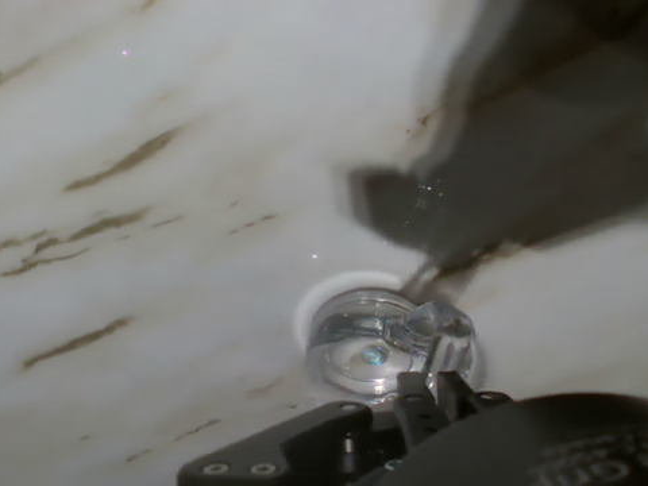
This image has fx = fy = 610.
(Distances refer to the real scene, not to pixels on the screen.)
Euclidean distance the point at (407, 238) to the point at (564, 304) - 9.4 centimeters
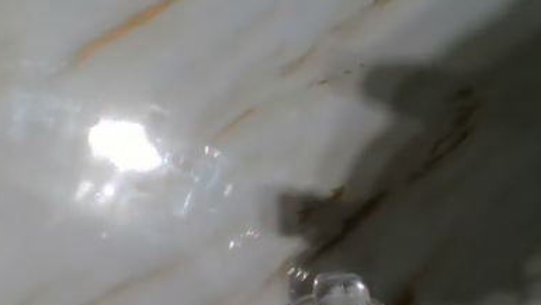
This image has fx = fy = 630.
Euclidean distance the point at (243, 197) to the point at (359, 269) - 9.6 centimeters
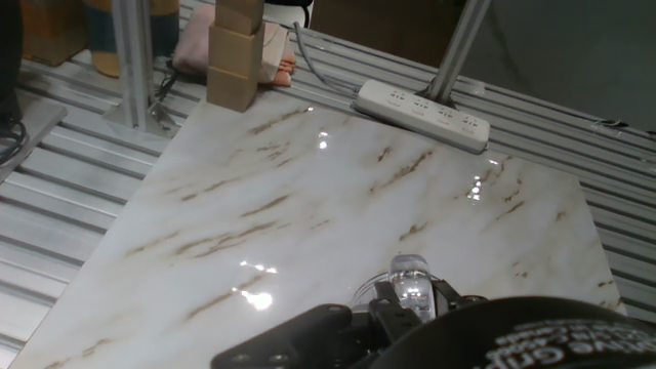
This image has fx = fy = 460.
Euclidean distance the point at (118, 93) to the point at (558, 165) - 69.8 centimeters
